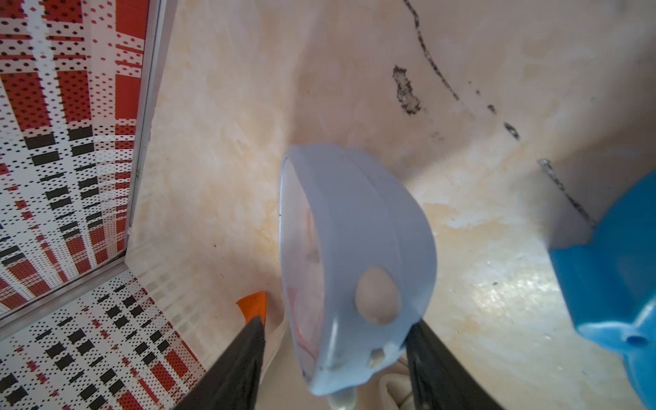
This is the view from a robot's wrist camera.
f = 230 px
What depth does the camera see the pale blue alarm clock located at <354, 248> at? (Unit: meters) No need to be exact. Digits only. 0.07
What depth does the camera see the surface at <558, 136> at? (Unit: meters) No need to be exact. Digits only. 0.09
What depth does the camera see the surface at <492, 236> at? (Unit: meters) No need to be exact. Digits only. 0.12
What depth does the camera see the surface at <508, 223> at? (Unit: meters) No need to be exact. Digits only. 0.11
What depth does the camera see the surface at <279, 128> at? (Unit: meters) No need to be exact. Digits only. 0.17
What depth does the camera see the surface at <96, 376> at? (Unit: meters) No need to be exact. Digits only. 0.52
